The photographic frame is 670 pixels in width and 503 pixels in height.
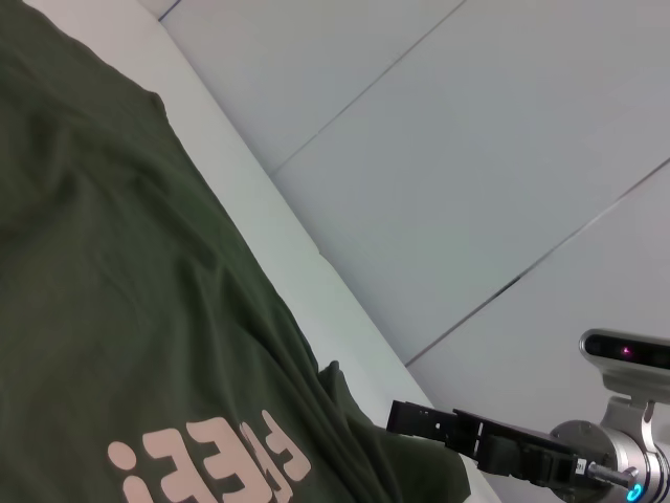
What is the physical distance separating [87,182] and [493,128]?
68.4cm

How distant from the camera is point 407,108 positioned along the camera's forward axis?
100.9 centimetres

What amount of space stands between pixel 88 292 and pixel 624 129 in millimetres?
792

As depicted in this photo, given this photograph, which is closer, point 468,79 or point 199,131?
point 199,131

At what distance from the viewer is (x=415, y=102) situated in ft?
3.301

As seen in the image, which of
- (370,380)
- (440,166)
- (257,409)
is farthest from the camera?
(440,166)

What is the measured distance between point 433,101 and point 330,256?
290 mm

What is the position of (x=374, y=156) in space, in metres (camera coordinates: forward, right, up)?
(1.013, 0.073, 0.159)

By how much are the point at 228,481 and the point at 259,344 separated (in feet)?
0.500

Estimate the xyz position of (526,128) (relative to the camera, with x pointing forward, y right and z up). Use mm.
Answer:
(936, 288, 187)

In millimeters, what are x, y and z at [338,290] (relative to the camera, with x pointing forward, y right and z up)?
(868, 14, -47)

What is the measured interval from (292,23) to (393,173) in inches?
13.29

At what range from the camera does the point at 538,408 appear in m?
0.856

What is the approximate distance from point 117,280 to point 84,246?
1.04 inches

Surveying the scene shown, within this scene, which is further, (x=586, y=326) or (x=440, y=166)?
(x=440, y=166)

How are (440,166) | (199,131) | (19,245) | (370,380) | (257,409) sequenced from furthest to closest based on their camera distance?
(440,166), (199,131), (370,380), (257,409), (19,245)

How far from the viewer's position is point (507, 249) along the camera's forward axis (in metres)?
0.912

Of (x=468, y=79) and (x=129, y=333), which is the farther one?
(x=468, y=79)

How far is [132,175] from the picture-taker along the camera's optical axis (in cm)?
49.2

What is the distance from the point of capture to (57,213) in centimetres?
35.7

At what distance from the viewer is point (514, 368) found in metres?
0.876

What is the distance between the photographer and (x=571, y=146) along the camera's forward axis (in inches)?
35.72

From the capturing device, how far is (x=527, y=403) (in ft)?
2.828
